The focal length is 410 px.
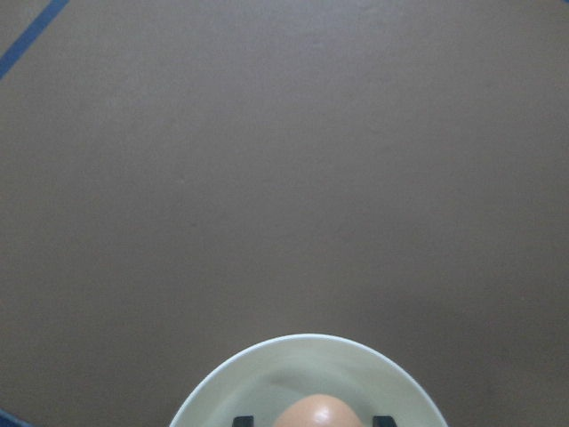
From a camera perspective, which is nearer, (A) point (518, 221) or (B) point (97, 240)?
(B) point (97, 240)

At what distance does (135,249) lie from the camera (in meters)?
0.223

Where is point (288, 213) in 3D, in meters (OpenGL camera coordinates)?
(0.002, 0.001, -0.237)

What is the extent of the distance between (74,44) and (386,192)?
0.218m

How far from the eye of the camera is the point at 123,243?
0.224 metres

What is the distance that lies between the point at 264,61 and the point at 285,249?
0.128m

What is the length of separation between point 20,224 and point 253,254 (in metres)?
0.127

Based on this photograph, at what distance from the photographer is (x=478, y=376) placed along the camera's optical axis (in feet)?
0.707

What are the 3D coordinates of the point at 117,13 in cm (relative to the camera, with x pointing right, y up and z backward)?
(-11.1, 13.5, -27.5)

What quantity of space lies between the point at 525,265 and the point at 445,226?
0.050 metres

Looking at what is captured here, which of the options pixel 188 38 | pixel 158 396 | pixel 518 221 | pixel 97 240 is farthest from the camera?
pixel 188 38

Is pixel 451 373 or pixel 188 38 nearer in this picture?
pixel 451 373

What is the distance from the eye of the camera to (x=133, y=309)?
213 mm

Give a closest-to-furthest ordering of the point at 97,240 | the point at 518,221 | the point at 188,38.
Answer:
1. the point at 97,240
2. the point at 518,221
3. the point at 188,38

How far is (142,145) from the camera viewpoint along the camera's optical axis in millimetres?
245

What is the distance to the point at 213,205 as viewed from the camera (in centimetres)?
23.5

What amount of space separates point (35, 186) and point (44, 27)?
0.371 ft

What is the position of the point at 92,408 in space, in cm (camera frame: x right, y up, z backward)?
(-9.2, -9.2, -19.6)

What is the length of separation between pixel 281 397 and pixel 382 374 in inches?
2.13

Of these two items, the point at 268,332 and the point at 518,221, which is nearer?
the point at 268,332

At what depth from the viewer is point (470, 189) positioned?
0.252 meters

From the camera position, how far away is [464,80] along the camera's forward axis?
280 mm

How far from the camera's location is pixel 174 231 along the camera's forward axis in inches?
8.99
